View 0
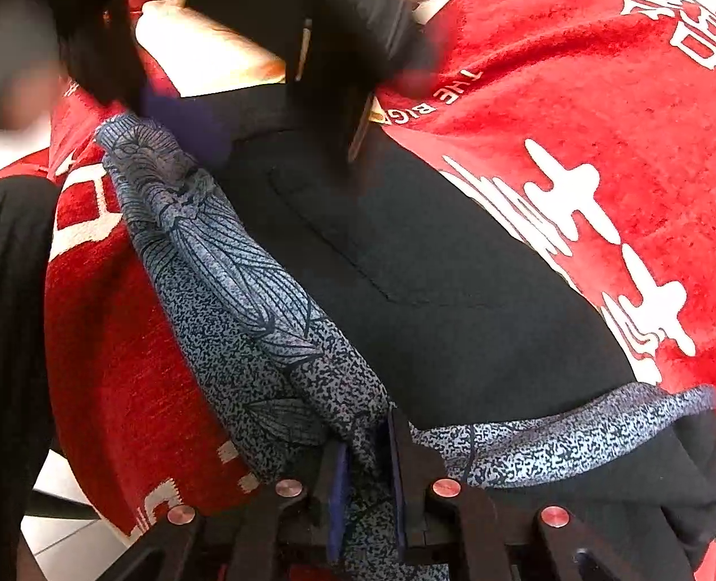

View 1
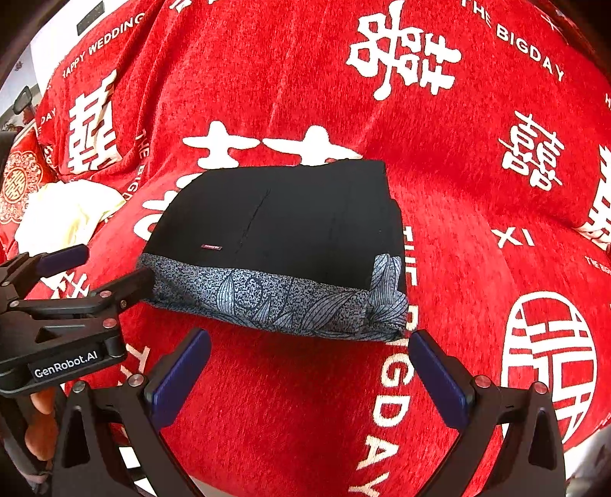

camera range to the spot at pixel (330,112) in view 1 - 0.348 metres
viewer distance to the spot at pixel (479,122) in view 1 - 0.298 metres
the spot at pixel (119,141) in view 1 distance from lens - 0.460 metres
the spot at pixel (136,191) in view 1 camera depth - 0.475 metres
